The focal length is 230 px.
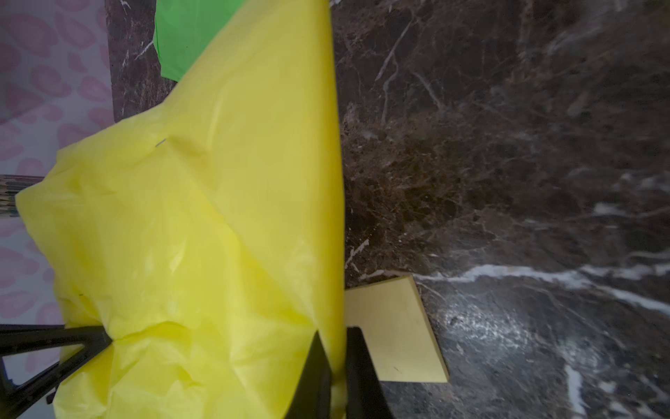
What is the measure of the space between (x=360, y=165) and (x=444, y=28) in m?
0.11

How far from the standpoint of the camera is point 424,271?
0.606ft

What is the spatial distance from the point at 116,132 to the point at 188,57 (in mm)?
186

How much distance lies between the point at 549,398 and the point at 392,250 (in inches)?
5.04

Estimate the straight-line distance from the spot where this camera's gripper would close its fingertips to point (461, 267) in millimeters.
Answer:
120

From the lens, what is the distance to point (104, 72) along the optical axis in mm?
580

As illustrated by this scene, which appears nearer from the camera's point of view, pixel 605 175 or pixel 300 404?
pixel 300 404

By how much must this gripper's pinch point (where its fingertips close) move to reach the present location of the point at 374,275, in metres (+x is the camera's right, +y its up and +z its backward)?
(0.037, -0.004, -0.114)

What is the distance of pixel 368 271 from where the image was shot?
21.2 centimetres

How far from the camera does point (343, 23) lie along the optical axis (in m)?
0.21

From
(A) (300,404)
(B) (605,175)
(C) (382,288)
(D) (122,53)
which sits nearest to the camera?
(A) (300,404)

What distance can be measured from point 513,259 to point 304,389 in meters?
0.15

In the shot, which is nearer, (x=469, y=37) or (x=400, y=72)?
(x=469, y=37)

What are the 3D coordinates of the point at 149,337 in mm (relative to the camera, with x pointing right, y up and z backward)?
(-153, -100, -197)

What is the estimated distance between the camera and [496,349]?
0.531 ft

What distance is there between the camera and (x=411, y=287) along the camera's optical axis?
0.624ft

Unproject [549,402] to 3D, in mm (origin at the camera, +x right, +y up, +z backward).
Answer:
(138, -114, -148)

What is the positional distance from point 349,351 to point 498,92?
0.555ft

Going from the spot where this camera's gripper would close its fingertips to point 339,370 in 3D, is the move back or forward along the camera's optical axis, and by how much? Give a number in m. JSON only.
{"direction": "back", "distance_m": 0.018}

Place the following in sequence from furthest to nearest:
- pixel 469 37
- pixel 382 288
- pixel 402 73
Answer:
pixel 382 288, pixel 402 73, pixel 469 37

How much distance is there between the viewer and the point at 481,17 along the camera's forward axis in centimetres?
15.3

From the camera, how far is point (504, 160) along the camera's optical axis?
0.497 feet

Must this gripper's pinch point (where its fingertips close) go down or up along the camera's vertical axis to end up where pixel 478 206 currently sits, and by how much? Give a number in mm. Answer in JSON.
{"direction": "up", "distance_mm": 53}

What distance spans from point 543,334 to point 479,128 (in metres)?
0.13

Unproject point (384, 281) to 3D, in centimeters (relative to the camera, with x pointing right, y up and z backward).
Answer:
(4.5, -5.8, -20.4)

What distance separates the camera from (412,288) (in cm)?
19.0

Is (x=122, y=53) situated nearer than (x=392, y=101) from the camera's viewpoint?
No
